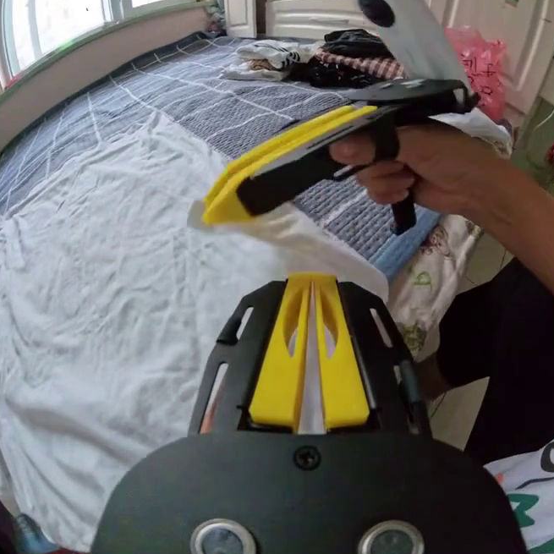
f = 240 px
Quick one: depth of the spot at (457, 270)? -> 11.8 in
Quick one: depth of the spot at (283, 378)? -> 2.9 in
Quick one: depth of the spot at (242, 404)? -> 2.6 in
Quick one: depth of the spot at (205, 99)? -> 24.7 in
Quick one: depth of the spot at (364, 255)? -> 11.6 in
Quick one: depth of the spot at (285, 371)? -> 3.0 in
